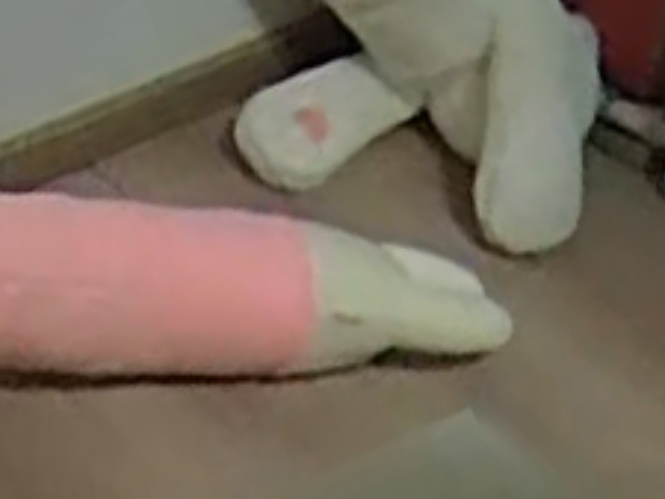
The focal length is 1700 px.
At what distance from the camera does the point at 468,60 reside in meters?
1.709

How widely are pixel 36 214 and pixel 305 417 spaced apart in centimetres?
33.1

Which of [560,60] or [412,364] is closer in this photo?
[412,364]

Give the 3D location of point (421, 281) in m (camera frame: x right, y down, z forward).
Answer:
(0.079, 0.030, 1.567)

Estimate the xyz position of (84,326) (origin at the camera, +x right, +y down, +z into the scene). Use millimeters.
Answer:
(-209, 65, 1429)

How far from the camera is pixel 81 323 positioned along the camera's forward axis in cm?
142.7

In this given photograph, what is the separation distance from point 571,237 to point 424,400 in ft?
0.783

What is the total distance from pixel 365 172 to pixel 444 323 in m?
0.242

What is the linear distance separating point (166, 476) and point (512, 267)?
1.265 feet

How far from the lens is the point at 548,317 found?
162.1 cm

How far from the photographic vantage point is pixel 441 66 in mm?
1710

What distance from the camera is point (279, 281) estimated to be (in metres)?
1.521

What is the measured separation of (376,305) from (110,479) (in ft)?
0.916

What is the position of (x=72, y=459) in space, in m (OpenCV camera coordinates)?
(-0.225, 0.183, 1.467)

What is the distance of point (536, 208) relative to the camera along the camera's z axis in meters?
1.660

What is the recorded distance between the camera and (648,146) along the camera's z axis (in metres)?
1.722

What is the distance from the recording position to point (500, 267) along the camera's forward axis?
1.640 m

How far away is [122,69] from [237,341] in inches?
16.94

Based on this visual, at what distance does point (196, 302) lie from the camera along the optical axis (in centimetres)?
148.2

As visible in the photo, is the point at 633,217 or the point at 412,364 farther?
the point at 633,217
